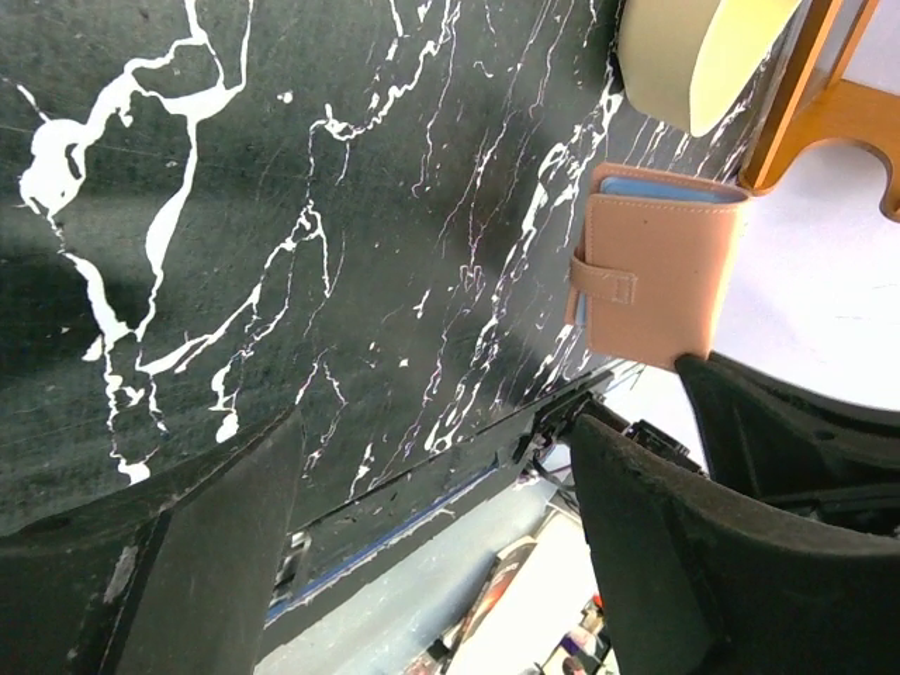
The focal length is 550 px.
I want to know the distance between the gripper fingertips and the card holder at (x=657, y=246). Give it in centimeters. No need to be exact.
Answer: approx 18 cm
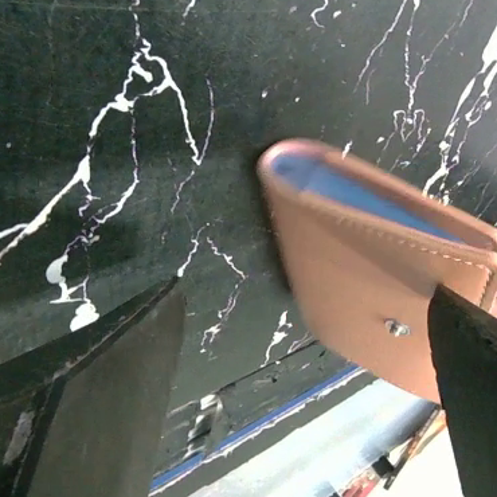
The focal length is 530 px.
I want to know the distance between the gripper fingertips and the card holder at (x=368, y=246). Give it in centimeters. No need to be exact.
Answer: approx 3 cm
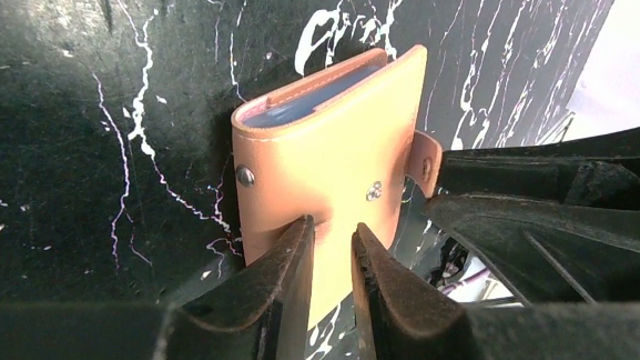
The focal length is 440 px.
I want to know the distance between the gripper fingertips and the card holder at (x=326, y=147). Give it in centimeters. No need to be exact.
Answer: approx 3 cm
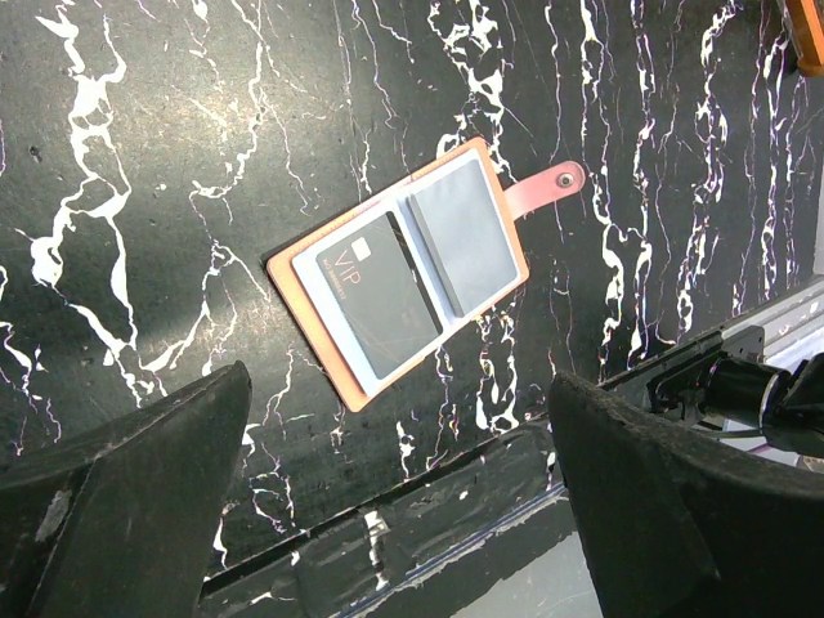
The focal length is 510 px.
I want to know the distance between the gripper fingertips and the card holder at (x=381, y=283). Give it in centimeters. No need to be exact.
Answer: approx 14 cm
